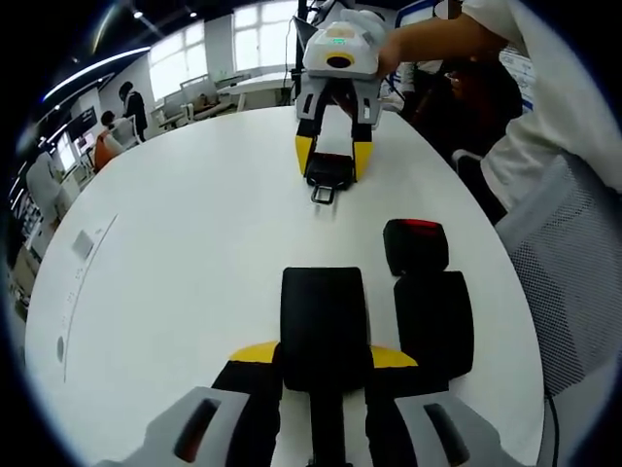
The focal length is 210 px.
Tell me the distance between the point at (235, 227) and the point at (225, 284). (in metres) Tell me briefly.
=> Somewhere around 0.063m.
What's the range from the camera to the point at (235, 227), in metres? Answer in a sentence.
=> I'd say 0.190m.
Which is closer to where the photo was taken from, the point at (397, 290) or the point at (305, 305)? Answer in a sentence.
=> The point at (305, 305) is closer to the camera.
